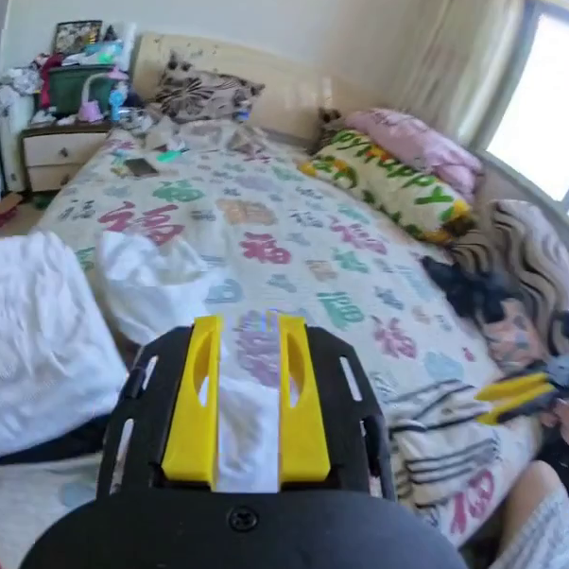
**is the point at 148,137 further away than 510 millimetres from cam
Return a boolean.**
true

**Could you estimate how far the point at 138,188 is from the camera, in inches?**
24.1 inches

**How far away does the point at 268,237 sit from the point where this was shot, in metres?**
0.600 metres

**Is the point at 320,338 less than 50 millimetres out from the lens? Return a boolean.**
false

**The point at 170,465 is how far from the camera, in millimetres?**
54 millimetres

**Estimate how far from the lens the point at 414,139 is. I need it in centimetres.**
104.9 centimetres

